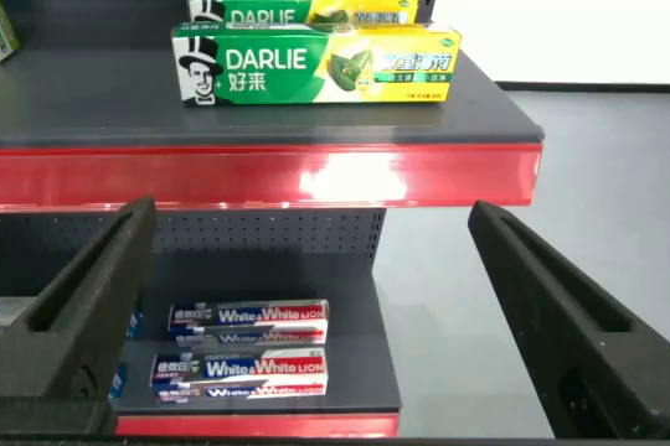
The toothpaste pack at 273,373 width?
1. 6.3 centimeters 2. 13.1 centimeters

1

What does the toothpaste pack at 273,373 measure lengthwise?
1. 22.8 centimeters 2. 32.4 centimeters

1

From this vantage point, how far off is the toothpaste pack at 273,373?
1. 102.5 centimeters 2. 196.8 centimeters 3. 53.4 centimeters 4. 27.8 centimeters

3

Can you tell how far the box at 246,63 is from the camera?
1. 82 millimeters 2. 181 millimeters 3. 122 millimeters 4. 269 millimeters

4

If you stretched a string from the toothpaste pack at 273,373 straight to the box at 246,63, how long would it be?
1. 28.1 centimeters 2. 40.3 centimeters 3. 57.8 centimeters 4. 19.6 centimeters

2

